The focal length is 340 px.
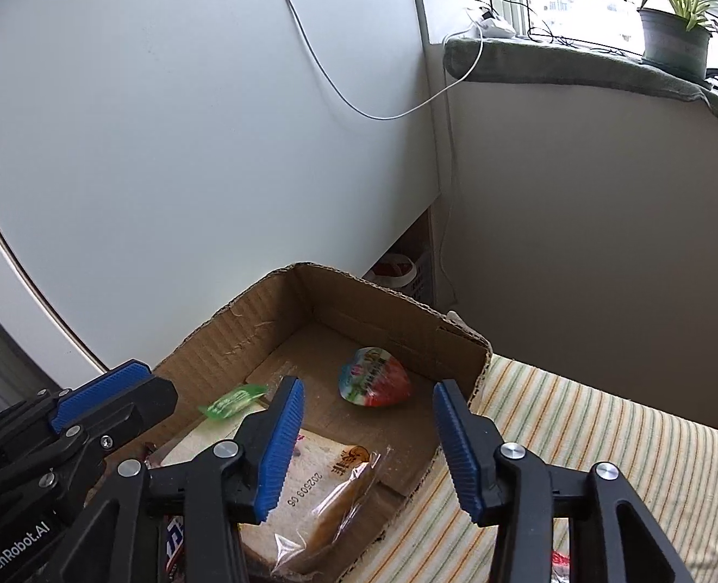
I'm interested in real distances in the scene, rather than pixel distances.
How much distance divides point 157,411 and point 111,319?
0.571 feet

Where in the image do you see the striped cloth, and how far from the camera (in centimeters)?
(608, 447), 15.0 centimeters

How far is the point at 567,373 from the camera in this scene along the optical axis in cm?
69.5

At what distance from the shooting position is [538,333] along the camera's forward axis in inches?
27.37

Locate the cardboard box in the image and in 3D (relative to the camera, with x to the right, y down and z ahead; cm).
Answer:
(254, 306), at (-7.7, 1.0, 23.8)

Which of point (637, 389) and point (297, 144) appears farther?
point (637, 389)

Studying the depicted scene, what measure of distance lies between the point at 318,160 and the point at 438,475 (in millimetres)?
343

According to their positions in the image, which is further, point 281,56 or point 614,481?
point 281,56

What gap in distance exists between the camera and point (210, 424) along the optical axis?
17.5 centimetres

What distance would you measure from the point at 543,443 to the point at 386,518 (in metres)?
0.105

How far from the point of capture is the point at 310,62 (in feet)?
1.010

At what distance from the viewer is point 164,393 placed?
0.114 meters

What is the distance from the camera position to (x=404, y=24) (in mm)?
401

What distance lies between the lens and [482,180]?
1.870 feet

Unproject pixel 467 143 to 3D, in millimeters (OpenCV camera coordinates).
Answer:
(195, -270, 541)

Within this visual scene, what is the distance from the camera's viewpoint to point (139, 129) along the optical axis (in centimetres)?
20.0

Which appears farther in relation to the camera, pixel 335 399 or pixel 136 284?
pixel 136 284

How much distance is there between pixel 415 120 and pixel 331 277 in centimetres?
40.9

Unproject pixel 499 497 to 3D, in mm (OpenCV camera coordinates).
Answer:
(33, 48, 63)
